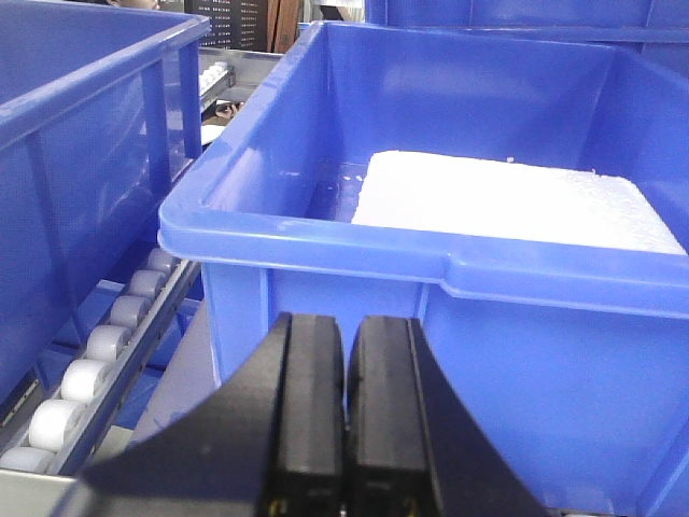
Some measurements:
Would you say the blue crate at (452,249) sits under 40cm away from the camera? yes
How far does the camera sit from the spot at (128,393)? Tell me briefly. Roughly 37.6cm from the viewpoint.
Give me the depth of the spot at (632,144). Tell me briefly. About 52.0cm.
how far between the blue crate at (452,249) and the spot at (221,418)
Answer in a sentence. My estimate is 13.0cm.
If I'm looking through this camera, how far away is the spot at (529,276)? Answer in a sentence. It's about 18.2cm away.
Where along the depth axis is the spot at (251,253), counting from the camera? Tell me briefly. Depth: 19.2cm.
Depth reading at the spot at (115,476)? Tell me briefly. Roughly 6.4cm.
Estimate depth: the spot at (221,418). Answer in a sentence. The spot at (221,418) sits about 7.6cm away.
